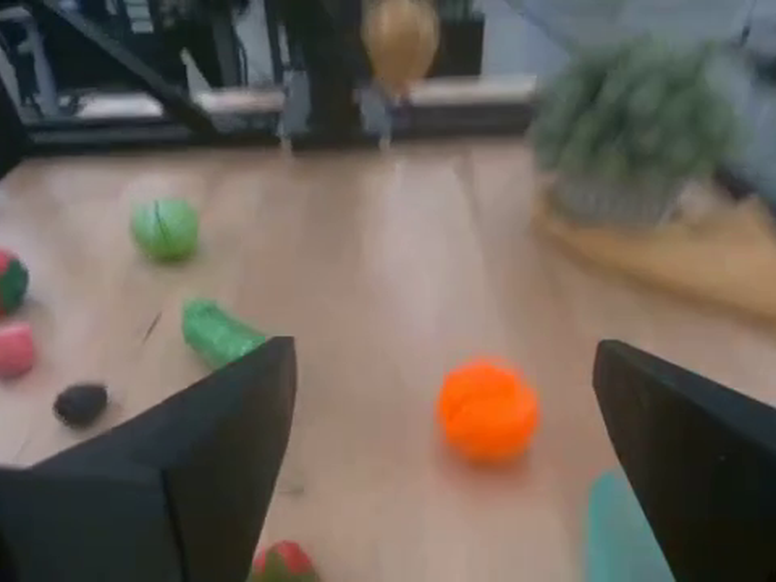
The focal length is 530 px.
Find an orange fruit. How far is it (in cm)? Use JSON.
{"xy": [487, 409], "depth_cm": 25.8}
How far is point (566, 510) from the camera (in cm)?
25.4
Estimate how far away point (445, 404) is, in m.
0.27
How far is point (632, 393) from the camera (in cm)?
9.2
